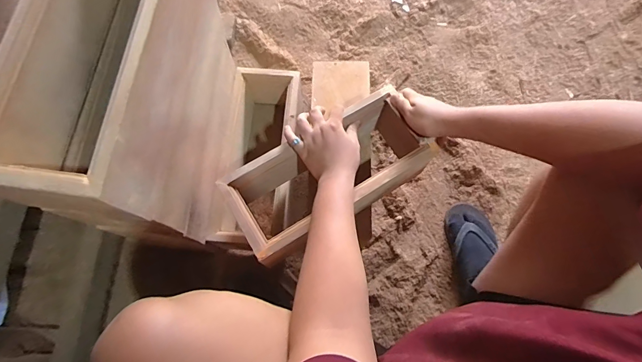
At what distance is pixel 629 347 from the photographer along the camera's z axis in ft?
0.763

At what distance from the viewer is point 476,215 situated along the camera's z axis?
0.805 m

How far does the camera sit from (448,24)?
1.008 meters

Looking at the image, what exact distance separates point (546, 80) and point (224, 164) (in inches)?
33.63

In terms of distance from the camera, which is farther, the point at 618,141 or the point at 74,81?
the point at 74,81

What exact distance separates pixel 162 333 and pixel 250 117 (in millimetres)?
625

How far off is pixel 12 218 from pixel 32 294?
0.245m

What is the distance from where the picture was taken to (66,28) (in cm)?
45.4

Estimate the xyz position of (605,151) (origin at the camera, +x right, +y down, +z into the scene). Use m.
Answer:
(0.312, -0.032, 0.389)

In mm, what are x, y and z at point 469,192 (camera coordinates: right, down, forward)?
(355, 28, 848)

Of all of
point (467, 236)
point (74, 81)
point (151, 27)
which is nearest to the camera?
point (151, 27)

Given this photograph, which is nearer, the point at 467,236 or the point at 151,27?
the point at 151,27

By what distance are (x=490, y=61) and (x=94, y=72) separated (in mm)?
928

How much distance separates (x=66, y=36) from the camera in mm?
456

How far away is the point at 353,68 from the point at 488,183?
0.419 meters

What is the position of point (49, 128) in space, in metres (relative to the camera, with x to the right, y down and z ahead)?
(-0.338, -0.064, 0.443)

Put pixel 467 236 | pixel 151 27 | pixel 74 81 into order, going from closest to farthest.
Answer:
pixel 151 27 < pixel 74 81 < pixel 467 236

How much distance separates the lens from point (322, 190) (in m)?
0.537

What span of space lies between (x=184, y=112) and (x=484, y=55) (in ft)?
2.709

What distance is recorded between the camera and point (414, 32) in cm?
100.0

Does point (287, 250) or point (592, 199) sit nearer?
point (592, 199)

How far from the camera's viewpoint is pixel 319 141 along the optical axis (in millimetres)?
577

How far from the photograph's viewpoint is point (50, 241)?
83.0 centimetres
